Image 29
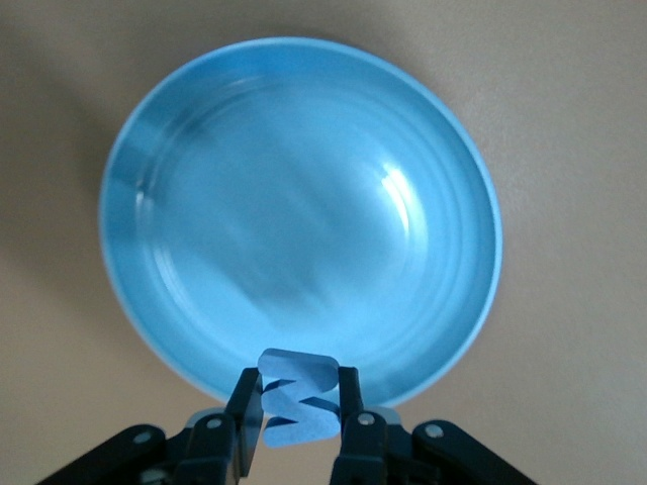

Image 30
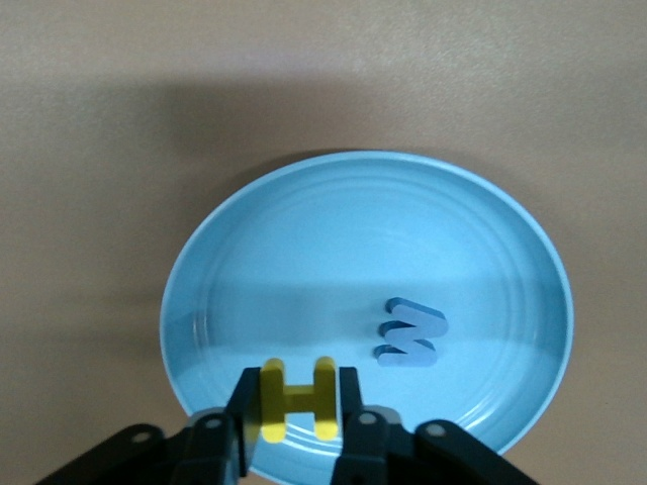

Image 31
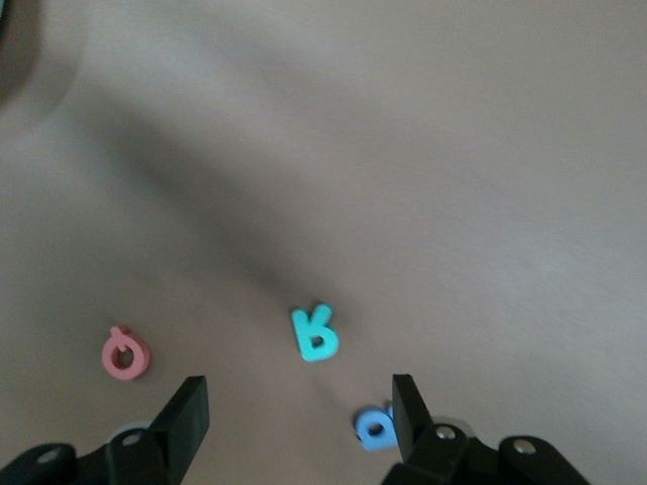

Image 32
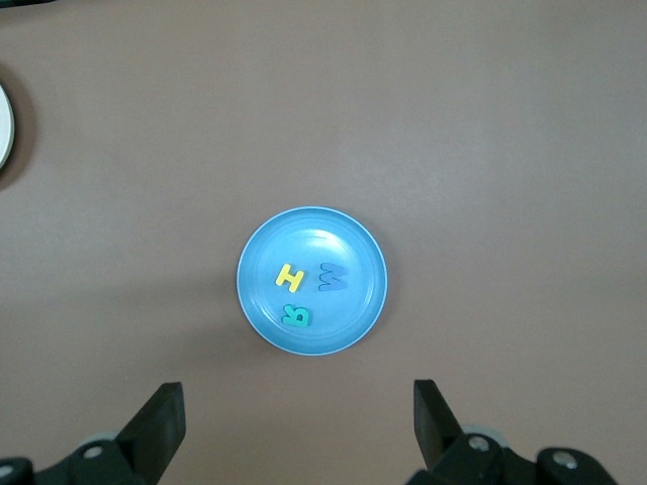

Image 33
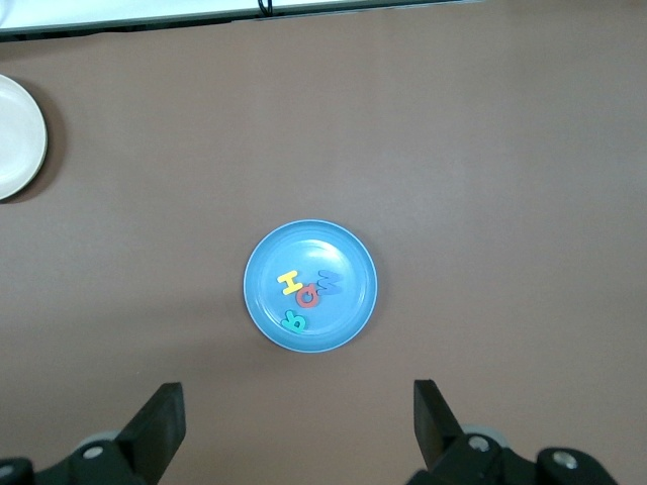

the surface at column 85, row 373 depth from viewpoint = 0.604 metres
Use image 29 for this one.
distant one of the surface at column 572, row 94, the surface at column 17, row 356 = the surface at column 17, row 356
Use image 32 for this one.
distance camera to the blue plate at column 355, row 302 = 0.528 metres
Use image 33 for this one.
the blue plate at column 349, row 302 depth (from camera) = 0.593 metres
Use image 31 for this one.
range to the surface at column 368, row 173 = 0.254 metres
